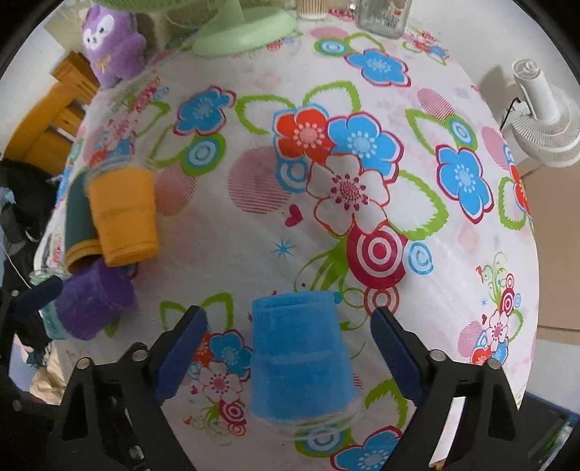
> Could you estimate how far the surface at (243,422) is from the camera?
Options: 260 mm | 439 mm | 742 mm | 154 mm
154 mm
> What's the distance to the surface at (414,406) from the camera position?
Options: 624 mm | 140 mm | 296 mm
140 mm
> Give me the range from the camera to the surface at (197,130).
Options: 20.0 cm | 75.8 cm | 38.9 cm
20.0 cm
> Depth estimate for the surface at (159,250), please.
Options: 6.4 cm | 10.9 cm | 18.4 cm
18.4 cm
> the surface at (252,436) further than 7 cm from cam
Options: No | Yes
Yes
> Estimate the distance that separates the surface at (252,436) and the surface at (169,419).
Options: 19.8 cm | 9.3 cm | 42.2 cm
9.3 cm
